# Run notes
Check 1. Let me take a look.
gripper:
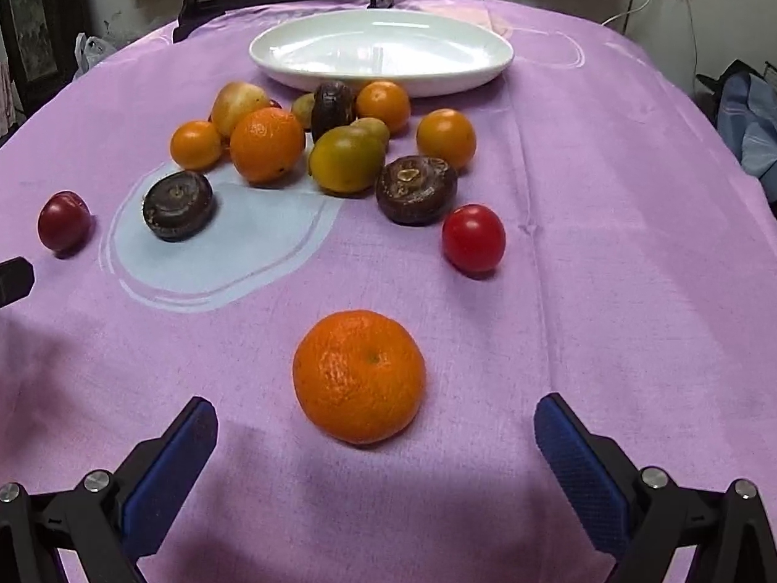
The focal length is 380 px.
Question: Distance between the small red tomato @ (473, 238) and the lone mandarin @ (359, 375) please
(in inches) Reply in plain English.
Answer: A string stretched from the small red tomato @ (473, 238) to the lone mandarin @ (359, 375) would measure 3.2 in.

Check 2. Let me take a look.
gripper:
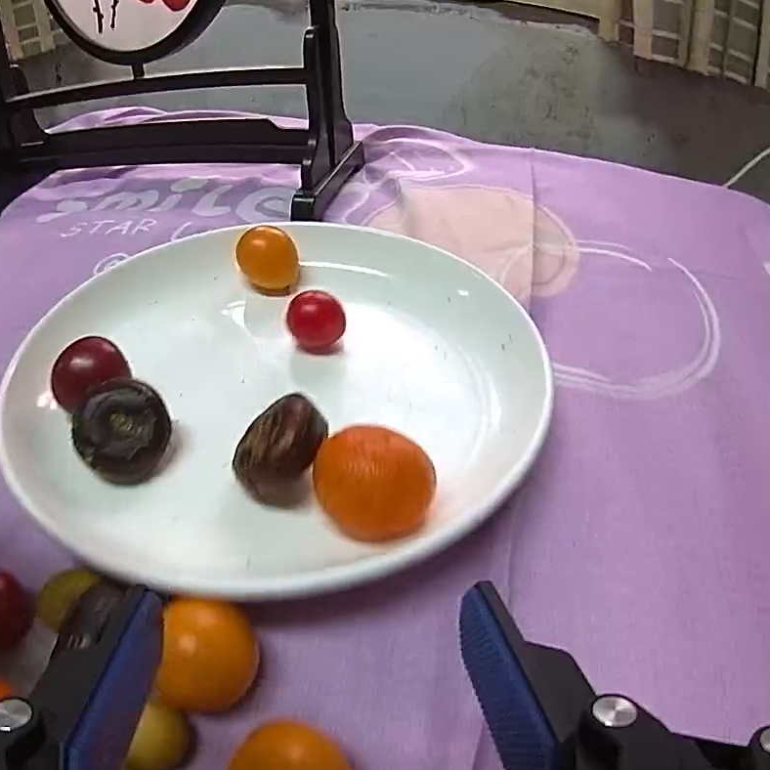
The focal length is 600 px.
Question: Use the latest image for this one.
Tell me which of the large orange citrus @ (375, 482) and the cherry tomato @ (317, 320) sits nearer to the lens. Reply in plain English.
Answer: Between the large orange citrus @ (375, 482) and the cherry tomato @ (317, 320), the one that comes first in depth is the large orange citrus.

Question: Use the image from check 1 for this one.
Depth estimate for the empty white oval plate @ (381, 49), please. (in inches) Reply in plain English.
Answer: The z-distance from the camera to the empty white oval plate @ (381, 49) is 13.6 in.

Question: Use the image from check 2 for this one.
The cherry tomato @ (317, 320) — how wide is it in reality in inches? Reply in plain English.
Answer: The cherry tomato @ (317, 320) has a width of 1.2 in.

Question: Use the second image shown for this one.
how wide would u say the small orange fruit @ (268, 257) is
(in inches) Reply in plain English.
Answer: The breadth of the small orange fruit @ (268, 257) is about 1.4 in.

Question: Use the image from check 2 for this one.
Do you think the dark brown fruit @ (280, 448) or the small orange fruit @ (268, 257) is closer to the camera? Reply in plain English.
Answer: The nearer to the camera, of the dark brown fruit @ (280, 448) and the small orange fruit @ (268, 257), is the dark brown fruit.

